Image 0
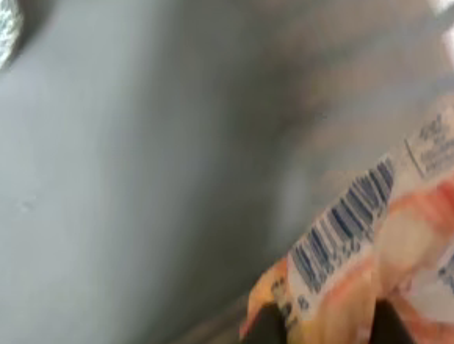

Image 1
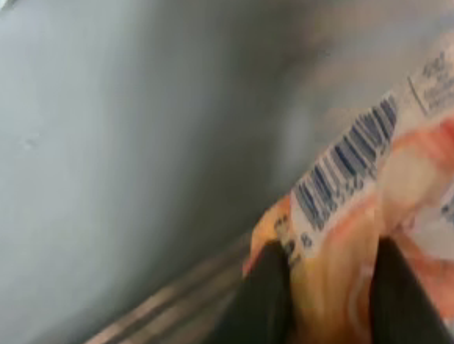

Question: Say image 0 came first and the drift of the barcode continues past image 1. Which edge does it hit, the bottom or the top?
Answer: the top

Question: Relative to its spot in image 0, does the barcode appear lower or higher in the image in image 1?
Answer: higher

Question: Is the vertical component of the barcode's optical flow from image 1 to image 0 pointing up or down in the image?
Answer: down

